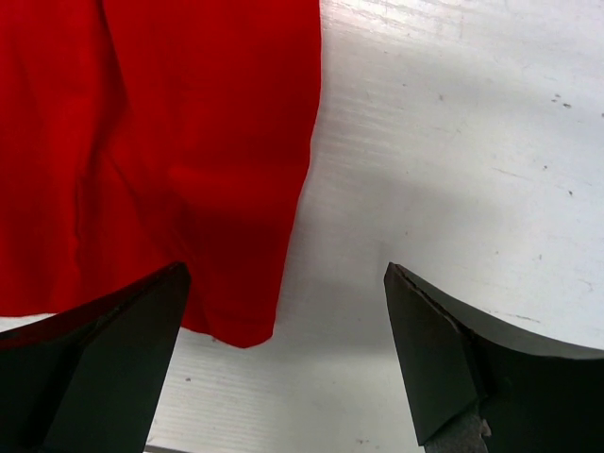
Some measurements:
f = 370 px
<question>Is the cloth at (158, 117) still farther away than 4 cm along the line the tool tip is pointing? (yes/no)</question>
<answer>no</answer>
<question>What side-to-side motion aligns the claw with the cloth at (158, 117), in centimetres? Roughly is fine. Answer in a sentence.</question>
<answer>The horizontal offset in the image from the tool tip to the cloth at (158, 117) is 4 cm to the left.</answer>
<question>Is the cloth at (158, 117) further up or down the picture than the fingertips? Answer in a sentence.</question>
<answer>In the picture, the cloth at (158, 117) appears further up.</answer>
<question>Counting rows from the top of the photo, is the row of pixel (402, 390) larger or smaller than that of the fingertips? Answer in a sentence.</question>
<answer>The row number is larger for pixel (402, 390).</answer>
